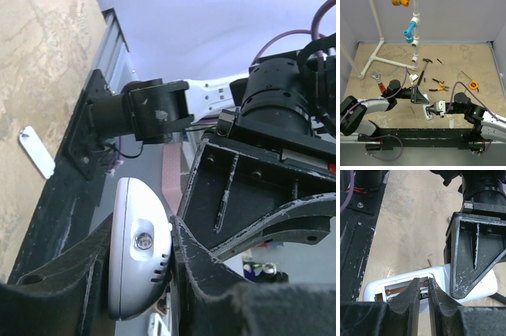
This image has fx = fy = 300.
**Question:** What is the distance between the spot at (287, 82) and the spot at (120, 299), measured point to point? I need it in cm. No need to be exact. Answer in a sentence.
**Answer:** In the real scene, the spot at (287, 82) and the spot at (120, 299) are separated by 21 centimetres, point to point.

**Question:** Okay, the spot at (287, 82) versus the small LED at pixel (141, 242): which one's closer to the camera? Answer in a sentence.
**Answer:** Depth-wise, of the spot at (287, 82) and the small LED at pixel (141, 242), the nearer is the small LED at pixel (141, 242).

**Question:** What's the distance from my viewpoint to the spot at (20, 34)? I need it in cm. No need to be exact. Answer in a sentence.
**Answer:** Seen from the camera, the spot at (20, 34) lies at a depth of 33 centimetres.

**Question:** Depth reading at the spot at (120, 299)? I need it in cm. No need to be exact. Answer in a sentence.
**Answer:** The depth of the spot at (120, 299) is 9 centimetres.

